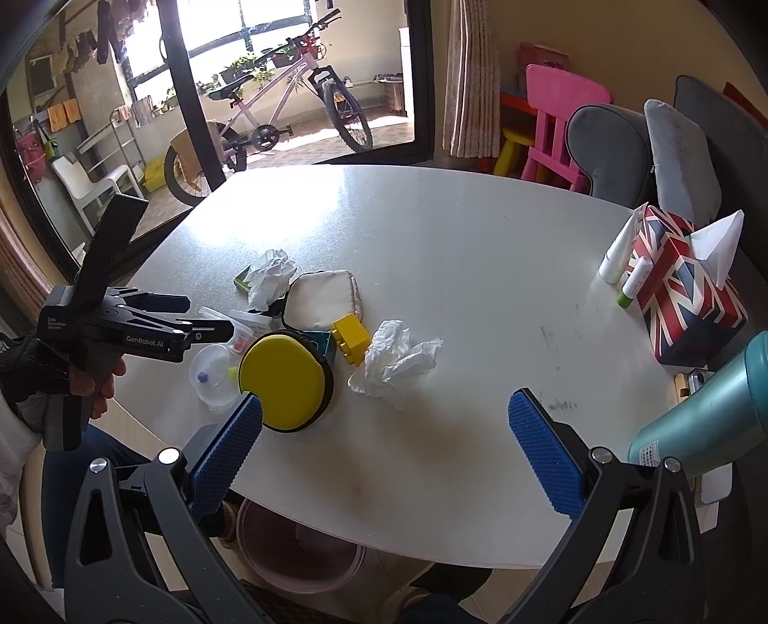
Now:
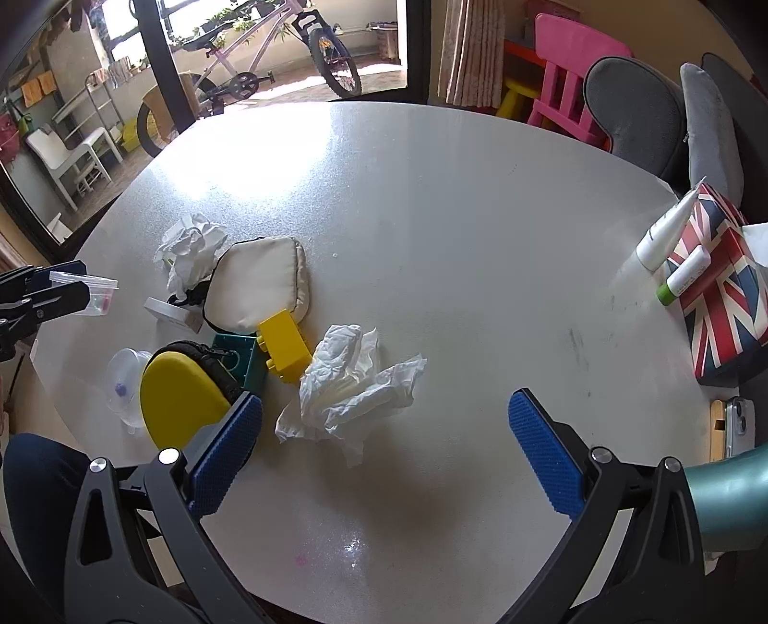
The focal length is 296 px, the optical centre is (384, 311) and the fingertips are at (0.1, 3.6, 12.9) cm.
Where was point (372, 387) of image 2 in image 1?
[411, 354]
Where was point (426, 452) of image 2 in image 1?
[445, 401]
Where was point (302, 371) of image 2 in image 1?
[366, 348]
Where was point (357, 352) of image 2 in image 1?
[400, 337]
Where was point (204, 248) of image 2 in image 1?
[284, 275]
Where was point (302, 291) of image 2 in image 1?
[358, 305]
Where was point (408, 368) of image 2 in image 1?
[432, 345]
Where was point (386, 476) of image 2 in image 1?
[419, 419]
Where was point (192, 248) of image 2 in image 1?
[282, 272]
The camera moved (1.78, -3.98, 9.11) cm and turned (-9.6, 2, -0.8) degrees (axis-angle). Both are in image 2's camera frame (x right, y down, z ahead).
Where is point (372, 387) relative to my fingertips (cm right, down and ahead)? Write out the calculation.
In image 1: (411, 354)
Lens distortion: small
Without the rotation = (411, 354) rotated by (9.6, -2, 0.8) degrees = (400, 304)
Parallax in y = 304 - 387 = -83 px
Pixels from centre = 304 - 311 = -7 px
Depth = (focal length × move down - pixels from centre × move ahead) / parallax = (296 × (-3.98) - (-7) × 9.11) / (-83) = (-1178.08 - (-63.77)) / (-83) = -1114.31 / (-83) = 13.4 cm
Right of the camera = (x - centre x) × depth / focal length = (372 - 384) × 13.4 / 296 = -0.5 cm
Down from the camera = (y - centre y) × depth / focal length = (387 - 311) × 13.4 / 296 = 3.4 cm
From the fingertips = (right, down, depth) - fingertips = (-0.5, 3.4, 13.4) - (0.1, 3.6, 12.9) = (-0.6, -0.2, 0.5) cm
Between the fingers? maybe
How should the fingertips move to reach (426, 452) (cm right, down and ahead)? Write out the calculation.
In image 1: (445, 401)
Lens distortion: small
Without the rotation = (445, 401) rotated by (9.6, -2, 0.8) degrees = (431, 349)
Parallax in y = 349 - 452 = -103 px
Pixels from centre = 349 - 311 = 38 px
Depth = (focal length × move down - pixels from centre × move ahead) / parallax = (296 × (-3.98) - 38 × 9.11) / (-103) = (-1178.08 - 346.18) / (-103) = -1524.26 / (-103) = 14.8 cm
Right of the camera ≈ 2.3 cm
Down from the camera ≈ 7.7 cm
From the fingertips = (right, down, depth) - fingertips = (2.3, 7.7, 14.8) - (0.1, 3.6, 12.9) = (2.2, 4.1, 1.9) cm
Between the fingers? no
